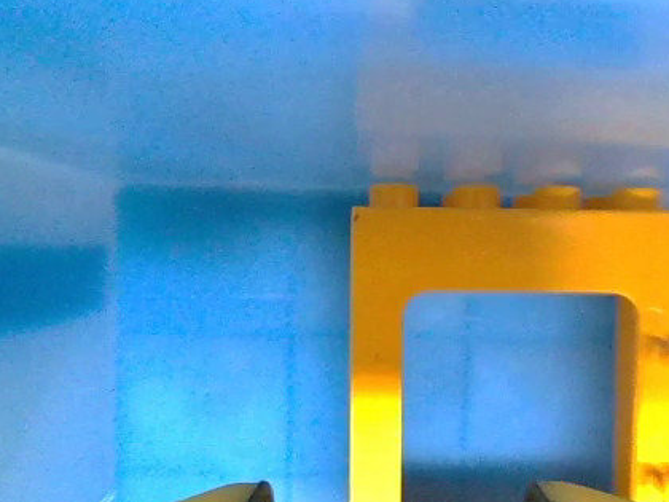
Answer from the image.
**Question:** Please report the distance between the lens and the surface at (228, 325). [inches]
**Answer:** 5.8 inches

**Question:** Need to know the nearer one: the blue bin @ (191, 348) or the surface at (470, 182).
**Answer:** the surface at (470, 182)

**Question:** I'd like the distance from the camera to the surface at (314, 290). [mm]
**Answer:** 147 millimeters

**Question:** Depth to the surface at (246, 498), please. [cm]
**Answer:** 8.2 centimeters

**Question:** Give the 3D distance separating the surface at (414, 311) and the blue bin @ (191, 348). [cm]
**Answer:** 5.3 centimeters

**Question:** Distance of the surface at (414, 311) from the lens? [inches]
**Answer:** 5.8 inches

